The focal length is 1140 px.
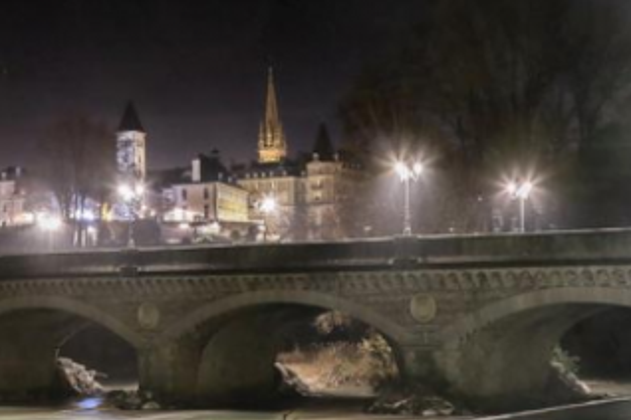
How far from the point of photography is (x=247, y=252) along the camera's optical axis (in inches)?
1495

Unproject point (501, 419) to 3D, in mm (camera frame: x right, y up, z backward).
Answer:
(5170, -5829, -31518)

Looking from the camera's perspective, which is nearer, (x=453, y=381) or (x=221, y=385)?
(x=453, y=381)

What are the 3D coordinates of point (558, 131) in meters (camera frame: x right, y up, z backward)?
(9.74, 3.10, -46.34)

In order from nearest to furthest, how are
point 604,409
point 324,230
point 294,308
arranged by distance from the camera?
point 604,409 → point 294,308 → point 324,230

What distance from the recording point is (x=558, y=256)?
32536mm

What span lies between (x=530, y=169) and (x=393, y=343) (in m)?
12.5

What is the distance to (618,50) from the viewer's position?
4588cm

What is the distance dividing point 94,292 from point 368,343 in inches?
468

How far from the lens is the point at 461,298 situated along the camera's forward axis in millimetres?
34250

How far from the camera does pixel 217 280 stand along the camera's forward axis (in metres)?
38.6

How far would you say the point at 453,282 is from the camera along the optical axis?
113 feet

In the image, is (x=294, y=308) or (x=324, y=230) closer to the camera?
(x=294, y=308)

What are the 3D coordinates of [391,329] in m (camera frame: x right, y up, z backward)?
(2.38, -3.75, -35.49)

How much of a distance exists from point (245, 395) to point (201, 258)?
21.2ft

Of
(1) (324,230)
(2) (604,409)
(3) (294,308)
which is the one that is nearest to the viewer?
(2) (604,409)

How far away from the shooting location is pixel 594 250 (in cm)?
3209

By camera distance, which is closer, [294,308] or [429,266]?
[429,266]

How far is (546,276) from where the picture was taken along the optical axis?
32.7 m

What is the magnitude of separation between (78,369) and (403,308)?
67.5 ft

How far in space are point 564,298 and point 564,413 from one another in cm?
330

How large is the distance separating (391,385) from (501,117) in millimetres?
14200

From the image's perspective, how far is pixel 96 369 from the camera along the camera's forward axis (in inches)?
2359
